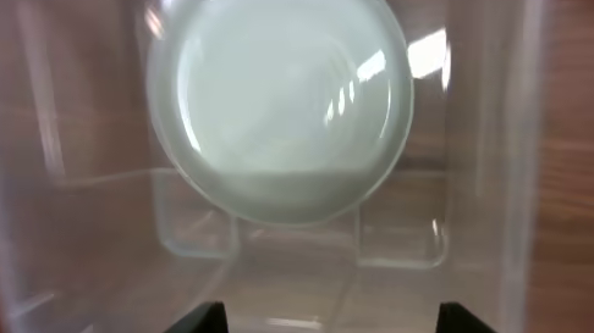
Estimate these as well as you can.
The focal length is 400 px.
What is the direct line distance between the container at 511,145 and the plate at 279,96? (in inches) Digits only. 6.8
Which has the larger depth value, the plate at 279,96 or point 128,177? point 128,177
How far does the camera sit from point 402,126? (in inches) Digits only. 10.9
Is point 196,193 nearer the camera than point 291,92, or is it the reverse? point 291,92
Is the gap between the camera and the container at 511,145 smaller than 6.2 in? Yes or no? no
